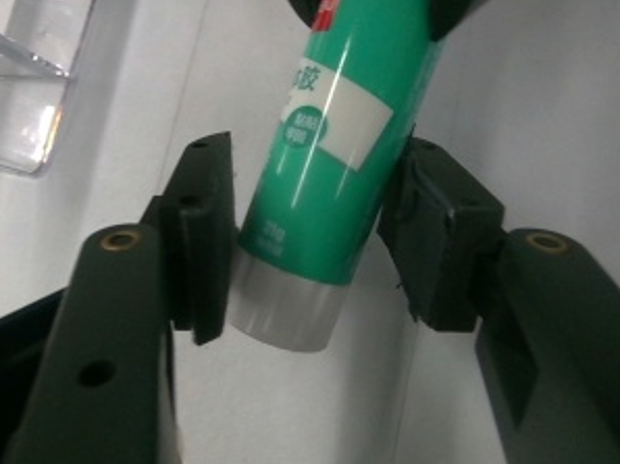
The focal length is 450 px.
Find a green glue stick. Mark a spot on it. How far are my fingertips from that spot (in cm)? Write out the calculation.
Where the fingertips would meet: at (298, 195), depth ~ 10.8 cm
Green glue stick: at (371, 53), depth ~ 7.8 cm
Forward = object depth - fingertip depth = 7.8 - 10.8 = -3.0 cm
Right of the fingertips ~ 1.1 cm
Down from the fingertips ~ -2.3 cm
Total distance = sqrt(forward**2 + right**2 + down**2) = sqrt((-3.0)**2 + 1.1**2 + (-2.3)**2) = 3.9 cm
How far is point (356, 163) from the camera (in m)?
0.080
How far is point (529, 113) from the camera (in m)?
0.111
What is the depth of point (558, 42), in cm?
11.2
